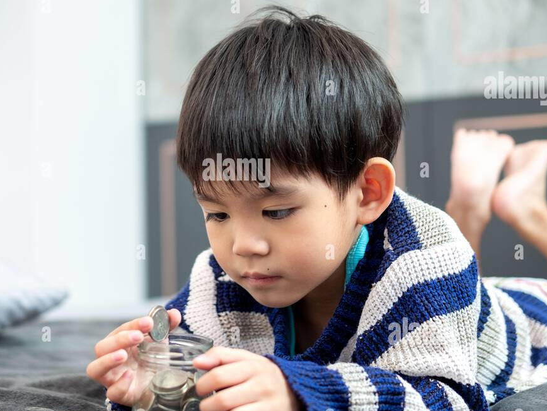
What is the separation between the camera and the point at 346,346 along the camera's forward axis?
933 millimetres

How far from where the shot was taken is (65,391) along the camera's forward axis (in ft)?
3.36

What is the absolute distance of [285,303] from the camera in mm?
895

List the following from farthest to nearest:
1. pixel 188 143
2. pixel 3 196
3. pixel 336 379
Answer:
pixel 3 196, pixel 188 143, pixel 336 379

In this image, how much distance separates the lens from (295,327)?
1.06 m

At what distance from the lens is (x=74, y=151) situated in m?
2.75

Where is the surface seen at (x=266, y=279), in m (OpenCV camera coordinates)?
(-0.01, 0.08, 0.86)

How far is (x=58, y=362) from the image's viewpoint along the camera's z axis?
50.4 inches

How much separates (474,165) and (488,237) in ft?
2.90

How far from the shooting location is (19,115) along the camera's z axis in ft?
8.37

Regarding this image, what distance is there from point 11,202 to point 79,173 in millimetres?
283

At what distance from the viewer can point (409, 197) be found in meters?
1.01

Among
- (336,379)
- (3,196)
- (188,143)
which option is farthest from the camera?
(3,196)

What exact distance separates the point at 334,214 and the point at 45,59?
1.98m

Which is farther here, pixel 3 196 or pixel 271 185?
pixel 3 196

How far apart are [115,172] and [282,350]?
2080mm

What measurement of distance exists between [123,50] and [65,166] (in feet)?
1.74

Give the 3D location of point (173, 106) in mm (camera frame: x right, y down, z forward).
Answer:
(-377, -373, 3003)

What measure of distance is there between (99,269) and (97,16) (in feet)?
2.99

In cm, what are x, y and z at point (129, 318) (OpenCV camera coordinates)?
(-31, 24, 170)

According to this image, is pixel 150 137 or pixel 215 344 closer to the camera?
pixel 215 344

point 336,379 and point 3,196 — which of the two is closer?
point 336,379

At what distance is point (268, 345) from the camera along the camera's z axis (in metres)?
1.00
